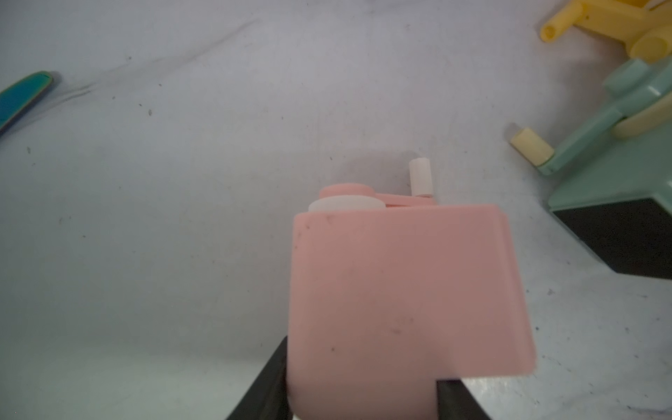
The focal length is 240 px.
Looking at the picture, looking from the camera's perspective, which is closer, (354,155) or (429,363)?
(429,363)

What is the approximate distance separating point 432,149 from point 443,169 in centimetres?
1.2

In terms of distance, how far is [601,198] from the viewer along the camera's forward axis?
104 millimetres

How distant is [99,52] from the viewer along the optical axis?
0.135 metres

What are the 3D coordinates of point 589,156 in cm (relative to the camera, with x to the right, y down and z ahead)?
(12.8, -2.7, 12.5)

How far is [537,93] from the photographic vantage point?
5.18 inches

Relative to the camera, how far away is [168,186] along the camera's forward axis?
5.12 inches

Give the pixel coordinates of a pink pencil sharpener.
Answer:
(400, 290)

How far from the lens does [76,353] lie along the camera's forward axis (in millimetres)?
123

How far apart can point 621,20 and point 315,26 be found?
0.161 metres

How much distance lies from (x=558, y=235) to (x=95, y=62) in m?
0.272

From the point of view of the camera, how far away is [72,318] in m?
0.125

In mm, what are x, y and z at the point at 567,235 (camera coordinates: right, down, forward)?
(117, 12, 126)

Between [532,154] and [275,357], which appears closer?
[275,357]

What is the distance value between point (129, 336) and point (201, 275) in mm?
47

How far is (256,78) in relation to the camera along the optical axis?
134mm

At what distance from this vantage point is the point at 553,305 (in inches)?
4.89
